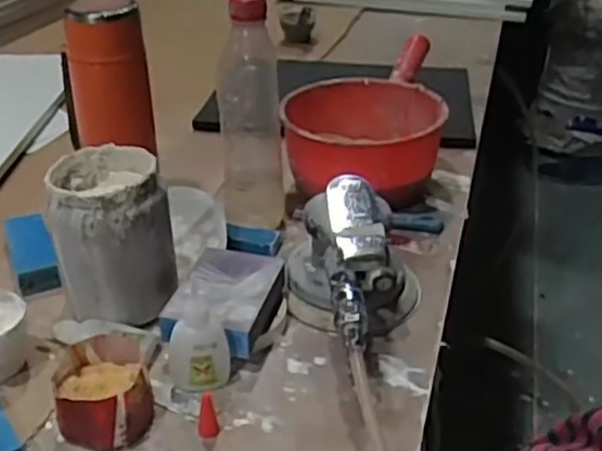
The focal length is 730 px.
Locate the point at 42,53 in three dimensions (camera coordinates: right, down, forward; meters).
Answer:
(-0.408, -0.272, 1.133)

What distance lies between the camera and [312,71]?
3.707 feet

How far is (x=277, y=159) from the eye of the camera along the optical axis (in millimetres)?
735

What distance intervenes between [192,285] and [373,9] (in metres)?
1.013

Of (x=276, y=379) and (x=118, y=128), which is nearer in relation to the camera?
(x=276, y=379)

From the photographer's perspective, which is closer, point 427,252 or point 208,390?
point 208,390

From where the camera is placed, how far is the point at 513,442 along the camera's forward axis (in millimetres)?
1614

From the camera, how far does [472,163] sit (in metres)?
0.852

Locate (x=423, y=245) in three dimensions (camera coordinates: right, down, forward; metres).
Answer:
(0.115, 0.019, 0.697)

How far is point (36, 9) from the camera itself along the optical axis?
1.322 meters

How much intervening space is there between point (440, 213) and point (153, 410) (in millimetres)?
376

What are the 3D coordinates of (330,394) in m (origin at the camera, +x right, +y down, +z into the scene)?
(0.021, 0.121, 0.525)

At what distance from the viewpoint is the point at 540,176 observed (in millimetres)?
2567

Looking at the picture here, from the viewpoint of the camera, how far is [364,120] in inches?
32.74

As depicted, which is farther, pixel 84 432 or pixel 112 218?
pixel 112 218

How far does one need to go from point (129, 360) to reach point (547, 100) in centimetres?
240.1

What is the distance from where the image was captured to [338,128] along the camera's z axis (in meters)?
0.837

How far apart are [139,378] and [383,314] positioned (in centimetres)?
21.3

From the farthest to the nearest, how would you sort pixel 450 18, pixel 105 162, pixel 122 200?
pixel 450 18 > pixel 105 162 > pixel 122 200

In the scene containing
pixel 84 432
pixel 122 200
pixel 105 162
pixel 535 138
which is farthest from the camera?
pixel 535 138

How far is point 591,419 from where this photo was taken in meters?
0.354

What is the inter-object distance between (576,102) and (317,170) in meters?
2.084

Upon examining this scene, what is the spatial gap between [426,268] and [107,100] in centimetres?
32.6
